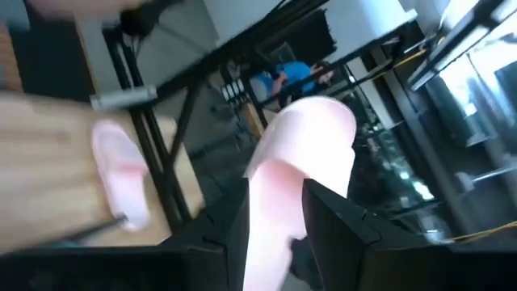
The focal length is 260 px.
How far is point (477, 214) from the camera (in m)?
3.319
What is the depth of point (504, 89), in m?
2.581
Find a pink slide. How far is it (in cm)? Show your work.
Location: (119, 158)
Edges: (107, 120), (141, 228)
Apparent size = √((141 - 107)² + (228 - 120)²) = 113 px
Physical size ≈ 26.5 cm
Depth = focal length · physical size / apparent size = 260 · 26.5 / 113 = 61.0 cm
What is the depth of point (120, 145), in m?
0.597
